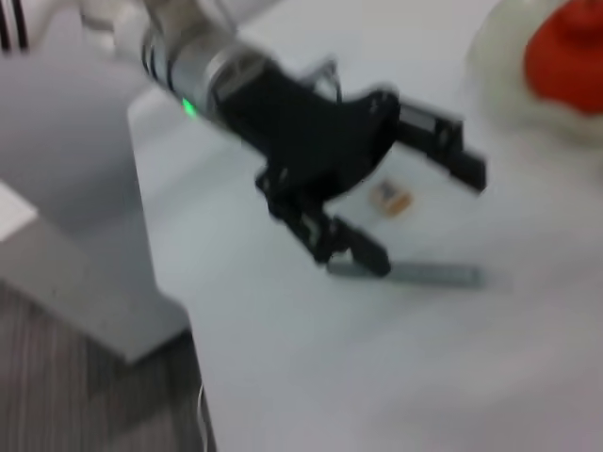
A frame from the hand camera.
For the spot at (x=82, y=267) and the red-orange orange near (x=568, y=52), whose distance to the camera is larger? spot at (x=82, y=267)
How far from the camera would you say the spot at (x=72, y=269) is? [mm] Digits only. 1264
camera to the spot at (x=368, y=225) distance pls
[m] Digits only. 0.427
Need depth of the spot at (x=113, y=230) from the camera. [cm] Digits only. 93.1
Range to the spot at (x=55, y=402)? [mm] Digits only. 1611
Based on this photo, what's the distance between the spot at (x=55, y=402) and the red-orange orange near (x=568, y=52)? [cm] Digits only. 163.1
